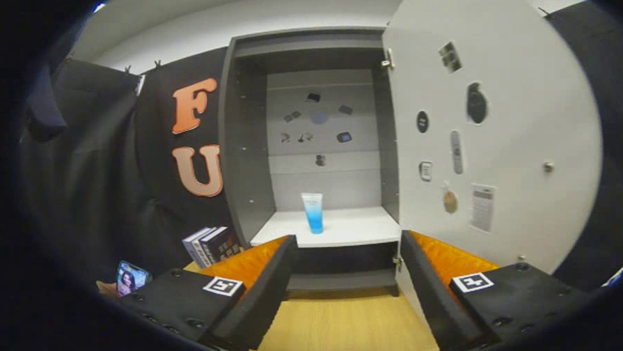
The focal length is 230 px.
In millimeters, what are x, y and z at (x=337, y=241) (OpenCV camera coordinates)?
(56, 179, 518)

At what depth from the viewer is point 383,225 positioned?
579 millimetres

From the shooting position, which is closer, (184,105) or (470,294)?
(470,294)

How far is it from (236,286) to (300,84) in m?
0.789

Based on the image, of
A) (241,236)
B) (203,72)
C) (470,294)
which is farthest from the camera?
(203,72)

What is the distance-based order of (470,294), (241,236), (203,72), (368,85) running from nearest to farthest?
1. (470,294)
2. (241,236)
3. (368,85)
4. (203,72)

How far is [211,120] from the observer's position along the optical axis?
98.2 centimetres

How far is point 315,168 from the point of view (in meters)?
0.791

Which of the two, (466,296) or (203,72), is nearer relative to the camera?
(466,296)

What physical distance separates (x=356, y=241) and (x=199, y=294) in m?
0.474

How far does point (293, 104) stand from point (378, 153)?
0.358 metres

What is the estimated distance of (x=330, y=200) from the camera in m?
0.801

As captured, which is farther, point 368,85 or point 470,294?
point 368,85

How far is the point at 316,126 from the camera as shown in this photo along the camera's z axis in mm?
770

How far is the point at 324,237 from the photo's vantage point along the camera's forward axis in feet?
1.777

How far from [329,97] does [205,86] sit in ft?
2.234

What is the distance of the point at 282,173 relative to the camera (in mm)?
804

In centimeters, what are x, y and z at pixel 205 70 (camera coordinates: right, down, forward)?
(-59.0, -61.1, 99.9)

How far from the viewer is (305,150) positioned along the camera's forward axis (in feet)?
2.576

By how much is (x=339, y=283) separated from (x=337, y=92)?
2.331ft

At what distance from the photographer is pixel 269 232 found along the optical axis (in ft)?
1.956

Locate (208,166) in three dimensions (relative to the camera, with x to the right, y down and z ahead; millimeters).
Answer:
(-486, -38, 994)

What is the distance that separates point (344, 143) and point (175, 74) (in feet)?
3.636
